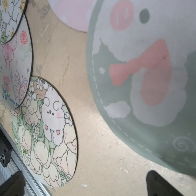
Advance the TCP 6 cm along its approach direction: would it remain short of the grey-green coaster seen at (181, 93)?
No.
Identify whether the end effector should move up or down in the wrist image to point at the grey-green coaster seen at (181, 93). Reply in plain English.
In the camera picture, the vertical way to aim at the grey-green coaster seen at (181, 93) is up.
Estimate the left/right move needed to align the gripper with the grey-green coaster seen at (181, 93). Reply in plain English.
With respect to the gripper tips, the lateral displacement of the grey-green coaster seen at (181, 93) is 7.3 cm to the right.
